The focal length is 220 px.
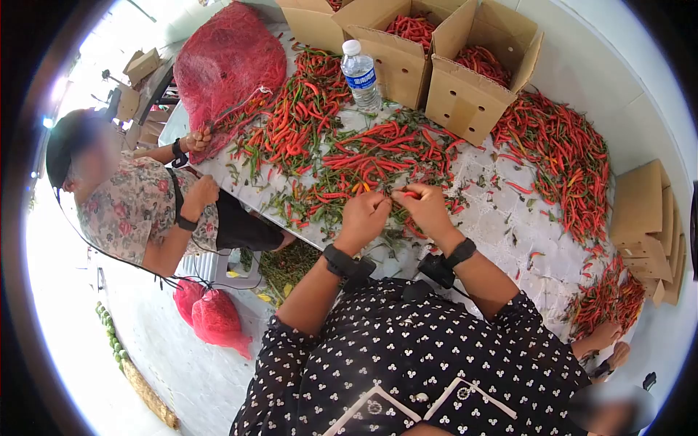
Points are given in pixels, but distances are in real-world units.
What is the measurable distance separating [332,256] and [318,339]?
5.47 inches

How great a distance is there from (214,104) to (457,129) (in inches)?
28.73

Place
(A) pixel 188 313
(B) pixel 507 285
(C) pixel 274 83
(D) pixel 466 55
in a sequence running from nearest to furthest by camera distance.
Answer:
(B) pixel 507 285 < (D) pixel 466 55 < (C) pixel 274 83 < (A) pixel 188 313

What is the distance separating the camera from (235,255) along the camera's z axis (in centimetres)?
128.6

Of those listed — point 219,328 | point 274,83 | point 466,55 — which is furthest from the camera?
point 219,328

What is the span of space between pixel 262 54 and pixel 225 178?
1.442ft

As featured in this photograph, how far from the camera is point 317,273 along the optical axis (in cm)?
33.9

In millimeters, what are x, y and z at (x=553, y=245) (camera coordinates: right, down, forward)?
(490, 39, 444)

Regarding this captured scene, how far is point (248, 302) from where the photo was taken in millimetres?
1181

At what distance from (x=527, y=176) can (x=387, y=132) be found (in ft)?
1.25

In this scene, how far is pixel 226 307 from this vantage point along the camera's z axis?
1.11 meters

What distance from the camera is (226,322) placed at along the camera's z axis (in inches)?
39.94

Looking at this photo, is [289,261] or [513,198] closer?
[513,198]

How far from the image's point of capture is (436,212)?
0.35m

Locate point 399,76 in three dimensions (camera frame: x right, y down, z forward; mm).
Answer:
(64, -326, 387)

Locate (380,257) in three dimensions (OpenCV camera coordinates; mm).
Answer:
(24, 57, 477)

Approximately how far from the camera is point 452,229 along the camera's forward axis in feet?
1.15

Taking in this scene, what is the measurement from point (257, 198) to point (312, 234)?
0.18 m

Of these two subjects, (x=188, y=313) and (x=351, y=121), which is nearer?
(x=351, y=121)

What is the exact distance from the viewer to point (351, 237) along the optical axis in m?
0.35

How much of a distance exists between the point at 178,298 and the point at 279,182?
4.356ft

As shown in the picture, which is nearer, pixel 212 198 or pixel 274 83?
pixel 212 198

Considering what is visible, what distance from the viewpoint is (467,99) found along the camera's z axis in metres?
0.33
